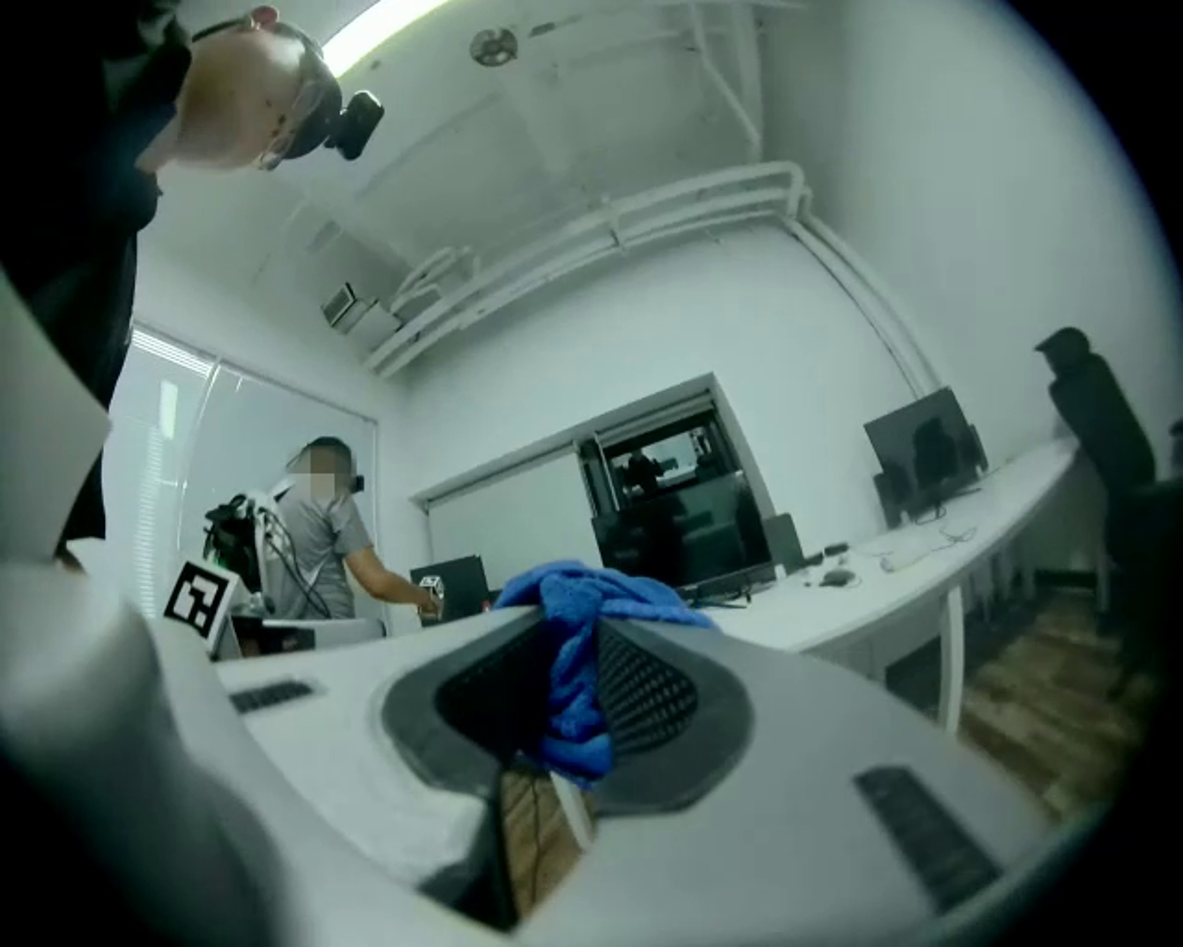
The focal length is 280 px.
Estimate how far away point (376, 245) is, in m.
1.567
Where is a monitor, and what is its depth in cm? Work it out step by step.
Pixel: (688, 537)
Edge pixels: (669, 495), (695, 586)
Size in the image = √((695 - 669)² + (586 - 495)²) = 95 px
Physical size ≈ 35.2 cm
Depth = focal length · physical size / size in the image = 280 · 35.2 / 95 = 103.7 cm
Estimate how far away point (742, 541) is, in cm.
89.8
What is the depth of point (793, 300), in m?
1.201
